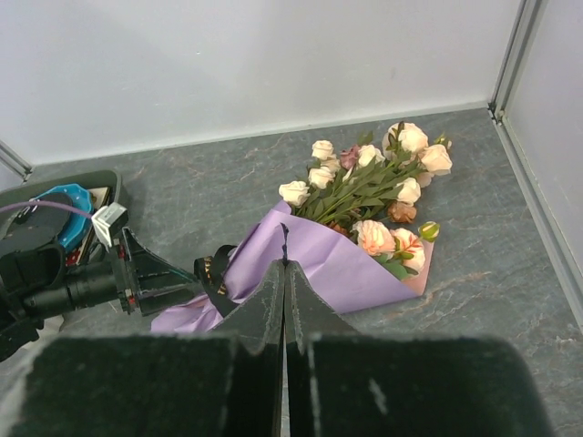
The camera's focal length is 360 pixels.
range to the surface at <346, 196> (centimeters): 54.7
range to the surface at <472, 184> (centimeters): 61.8
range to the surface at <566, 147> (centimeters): 53.3
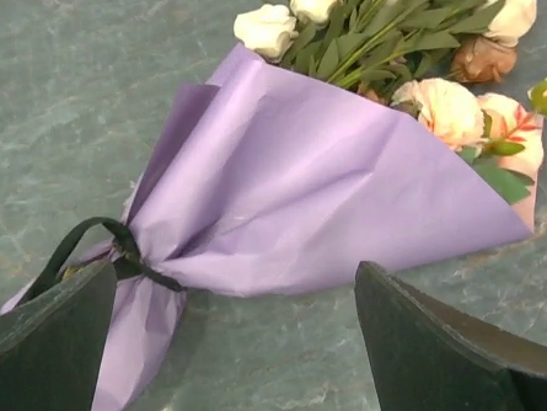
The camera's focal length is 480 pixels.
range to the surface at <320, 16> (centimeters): 40.0
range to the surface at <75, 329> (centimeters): 11.2
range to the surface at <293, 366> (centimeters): 36.4
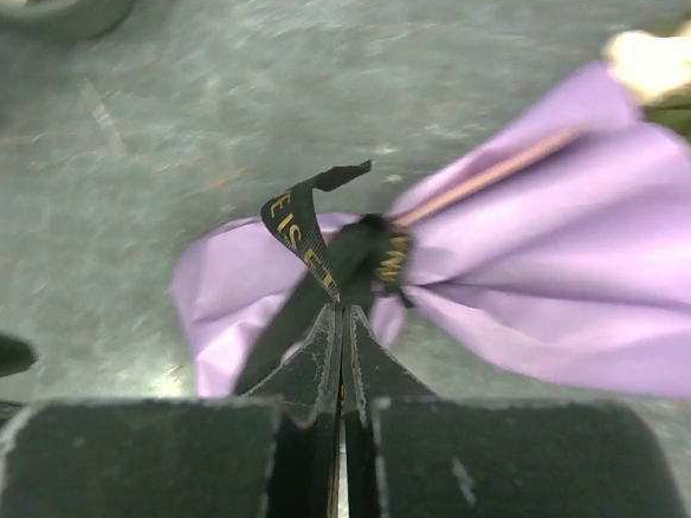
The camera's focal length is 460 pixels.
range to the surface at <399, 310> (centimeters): 29.6
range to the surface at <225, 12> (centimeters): 36.7
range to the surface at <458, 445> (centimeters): 3.2
